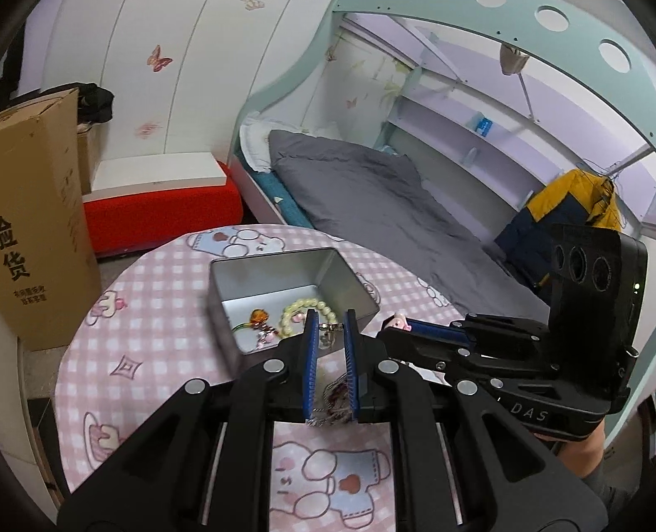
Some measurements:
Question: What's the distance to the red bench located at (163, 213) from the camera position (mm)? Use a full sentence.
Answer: The distance from the camera to the red bench located at (163, 213) is 911 mm.

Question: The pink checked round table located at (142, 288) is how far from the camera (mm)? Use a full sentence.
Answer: The pink checked round table located at (142, 288) lies at roughly 225 mm from the camera.

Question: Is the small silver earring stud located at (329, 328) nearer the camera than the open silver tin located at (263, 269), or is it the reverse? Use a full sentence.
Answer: Between the small silver earring stud located at (329, 328) and the open silver tin located at (263, 269), the one more in the foreground is the small silver earring stud.

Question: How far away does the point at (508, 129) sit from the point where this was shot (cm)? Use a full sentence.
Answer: The z-distance from the camera to the point at (508, 129) is 115.2 cm.

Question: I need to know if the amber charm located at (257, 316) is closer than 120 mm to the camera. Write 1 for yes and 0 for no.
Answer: 0

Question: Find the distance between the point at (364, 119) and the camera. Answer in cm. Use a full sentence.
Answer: The estimated depth of the point at (364, 119) from the camera is 161.5 cm.

